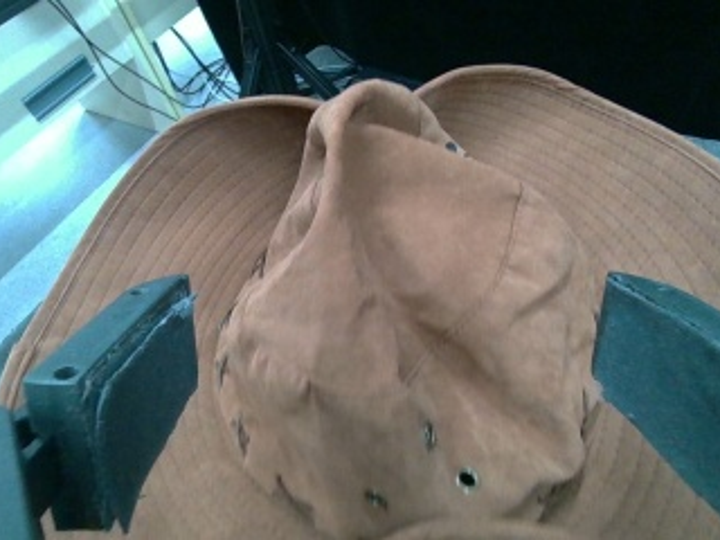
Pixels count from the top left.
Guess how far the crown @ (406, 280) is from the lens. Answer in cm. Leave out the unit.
18.4
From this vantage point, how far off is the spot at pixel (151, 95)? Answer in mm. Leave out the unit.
1523
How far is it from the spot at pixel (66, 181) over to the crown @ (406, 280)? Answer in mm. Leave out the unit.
1793
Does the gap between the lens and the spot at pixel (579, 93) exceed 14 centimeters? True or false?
true
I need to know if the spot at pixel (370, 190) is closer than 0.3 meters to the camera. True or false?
true
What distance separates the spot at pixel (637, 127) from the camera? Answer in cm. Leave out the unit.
27.5
